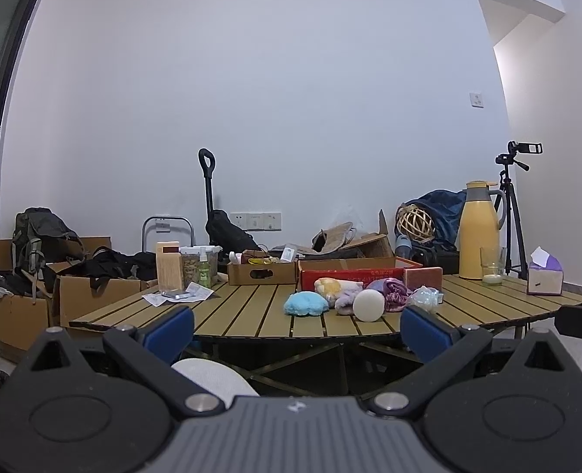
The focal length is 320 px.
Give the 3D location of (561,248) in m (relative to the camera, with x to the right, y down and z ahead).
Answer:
(2.270, 0.121, 2.010)

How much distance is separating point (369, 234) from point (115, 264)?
1.139 metres

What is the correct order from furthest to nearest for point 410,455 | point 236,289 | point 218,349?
point 236,289
point 218,349
point 410,455

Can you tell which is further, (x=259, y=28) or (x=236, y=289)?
(x=259, y=28)

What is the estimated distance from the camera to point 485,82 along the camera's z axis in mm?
1554

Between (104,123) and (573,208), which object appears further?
(573,208)

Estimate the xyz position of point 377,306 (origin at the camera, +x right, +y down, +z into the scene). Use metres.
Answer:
(0.165, 0.134, 0.593)

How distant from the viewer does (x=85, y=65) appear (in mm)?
1614

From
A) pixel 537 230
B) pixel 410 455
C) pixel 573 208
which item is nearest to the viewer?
pixel 410 455

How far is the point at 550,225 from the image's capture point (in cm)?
217.2

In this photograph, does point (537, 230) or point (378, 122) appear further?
point (537, 230)

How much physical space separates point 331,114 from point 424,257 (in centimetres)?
92.8

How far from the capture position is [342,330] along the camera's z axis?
0.558m

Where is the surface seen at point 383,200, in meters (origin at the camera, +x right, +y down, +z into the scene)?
(0.469, -0.181, 1.597)

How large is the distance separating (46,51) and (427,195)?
274.4cm

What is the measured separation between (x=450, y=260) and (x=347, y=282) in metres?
0.684

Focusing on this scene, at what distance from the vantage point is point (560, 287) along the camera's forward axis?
57.1cm

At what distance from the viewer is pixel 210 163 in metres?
1.466

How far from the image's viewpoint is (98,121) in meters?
1.626

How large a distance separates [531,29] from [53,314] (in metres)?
4.153

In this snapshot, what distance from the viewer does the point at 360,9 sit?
61.78 inches

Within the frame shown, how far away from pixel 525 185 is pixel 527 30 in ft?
5.302

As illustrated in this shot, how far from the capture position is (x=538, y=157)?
2.274 metres
